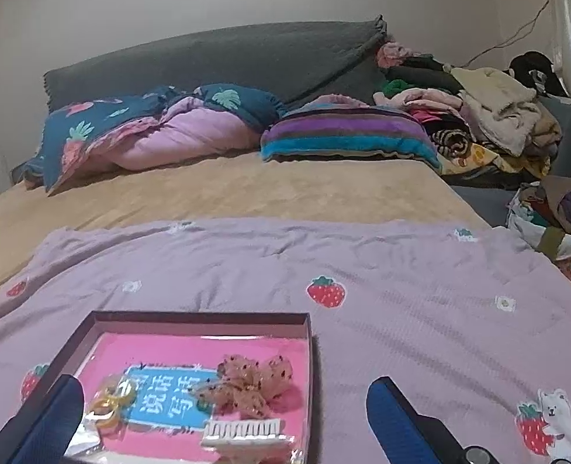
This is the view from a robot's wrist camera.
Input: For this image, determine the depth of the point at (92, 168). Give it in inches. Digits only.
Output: 49.8
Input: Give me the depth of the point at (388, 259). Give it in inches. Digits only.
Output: 23.3
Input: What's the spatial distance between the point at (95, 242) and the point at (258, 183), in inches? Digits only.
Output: 19.4
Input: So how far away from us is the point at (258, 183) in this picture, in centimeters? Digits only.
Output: 101.9
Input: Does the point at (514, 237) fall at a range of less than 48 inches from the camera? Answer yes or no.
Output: yes
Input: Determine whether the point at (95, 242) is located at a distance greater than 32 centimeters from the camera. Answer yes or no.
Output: yes
